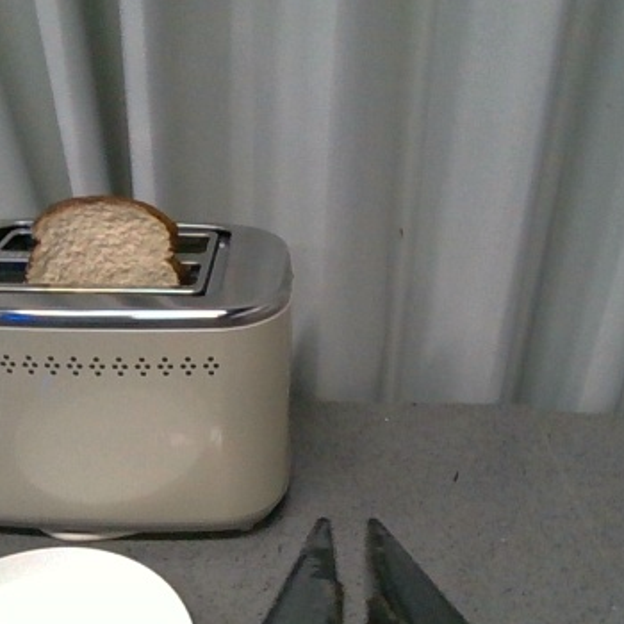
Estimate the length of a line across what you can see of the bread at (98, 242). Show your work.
True size: about 9.0 cm
Opposite edges: (34, 242), (175, 242)
Apparent size = 175 - 34 = 141 px
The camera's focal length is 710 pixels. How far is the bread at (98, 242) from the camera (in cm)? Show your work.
Depth = focal length * true size / apparent size = 710 * 9.0 / 141 = 45.3 cm
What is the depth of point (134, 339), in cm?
41.2
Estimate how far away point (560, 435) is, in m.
0.623
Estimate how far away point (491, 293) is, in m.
0.612
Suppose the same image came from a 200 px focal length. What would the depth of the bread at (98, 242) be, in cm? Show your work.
Depth = focal length * true size / apparent size = 200 * 9.0 / 141 = 12.8 cm
